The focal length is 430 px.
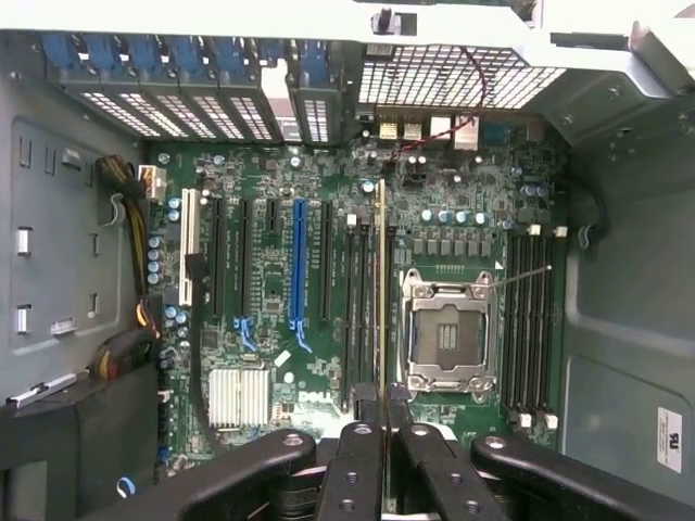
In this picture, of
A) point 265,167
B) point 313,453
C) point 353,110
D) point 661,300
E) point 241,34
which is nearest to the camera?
point 313,453

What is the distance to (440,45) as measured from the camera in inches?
7.08

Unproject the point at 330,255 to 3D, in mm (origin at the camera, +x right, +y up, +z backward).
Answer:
(-12, 8, -323)

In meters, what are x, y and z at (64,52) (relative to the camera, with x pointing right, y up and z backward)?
(-0.135, 0.102, -0.202)

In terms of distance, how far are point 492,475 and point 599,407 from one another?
0.244 meters

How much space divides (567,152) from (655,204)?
0.342ft

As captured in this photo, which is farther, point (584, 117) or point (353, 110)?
point (353, 110)

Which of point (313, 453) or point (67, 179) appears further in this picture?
point (67, 179)

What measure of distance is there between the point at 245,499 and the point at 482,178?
0.298 meters

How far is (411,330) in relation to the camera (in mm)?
327

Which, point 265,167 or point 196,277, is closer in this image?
point 196,277

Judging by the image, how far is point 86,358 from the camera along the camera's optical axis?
26.0 centimetres

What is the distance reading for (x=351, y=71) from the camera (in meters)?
0.241

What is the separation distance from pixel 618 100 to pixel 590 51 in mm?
39

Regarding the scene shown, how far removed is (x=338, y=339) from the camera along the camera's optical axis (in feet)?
1.081

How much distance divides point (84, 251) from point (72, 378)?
0.075 metres

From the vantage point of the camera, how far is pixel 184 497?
0.077 meters

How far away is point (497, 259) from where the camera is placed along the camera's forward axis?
33.2cm

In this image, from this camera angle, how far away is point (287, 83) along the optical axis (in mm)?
220

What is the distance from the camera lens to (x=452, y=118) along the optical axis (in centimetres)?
30.2

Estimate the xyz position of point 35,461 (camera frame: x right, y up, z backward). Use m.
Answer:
(-0.146, -0.092, -0.198)

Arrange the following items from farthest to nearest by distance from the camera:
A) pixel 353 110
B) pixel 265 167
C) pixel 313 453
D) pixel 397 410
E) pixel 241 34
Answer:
pixel 265 167, pixel 353 110, pixel 241 34, pixel 397 410, pixel 313 453

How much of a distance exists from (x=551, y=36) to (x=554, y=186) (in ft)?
0.515
